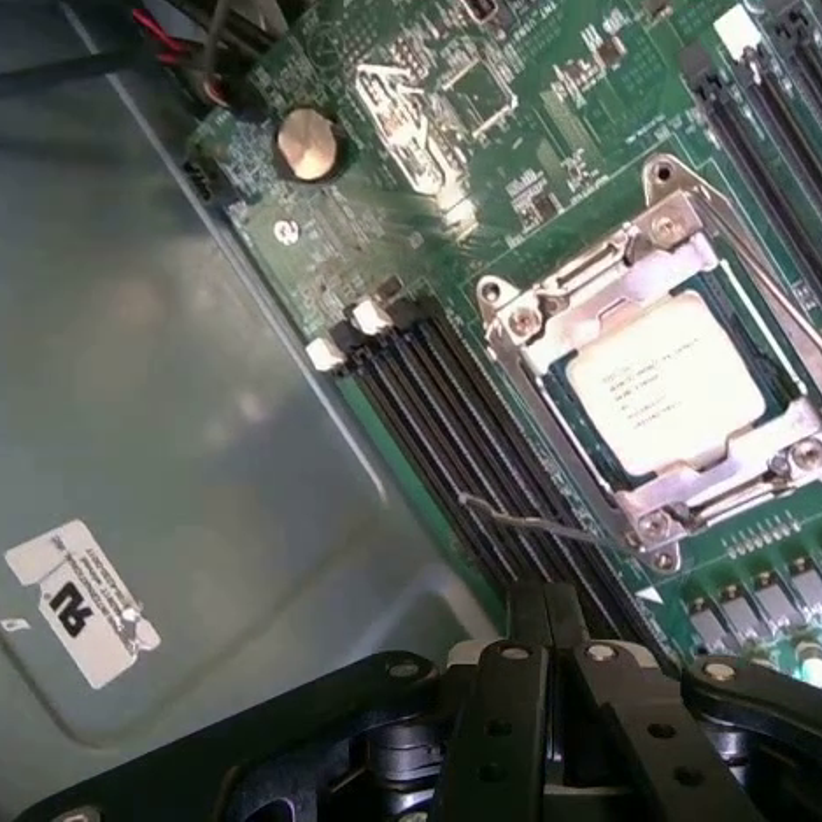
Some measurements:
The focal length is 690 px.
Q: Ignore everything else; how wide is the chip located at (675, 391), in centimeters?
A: 4.2cm
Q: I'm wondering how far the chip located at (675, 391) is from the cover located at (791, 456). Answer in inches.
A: 1.3in
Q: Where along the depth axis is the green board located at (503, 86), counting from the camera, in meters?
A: 0.183m
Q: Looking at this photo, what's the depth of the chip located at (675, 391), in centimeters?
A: 18.3cm
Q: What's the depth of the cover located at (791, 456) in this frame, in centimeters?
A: 17.9cm
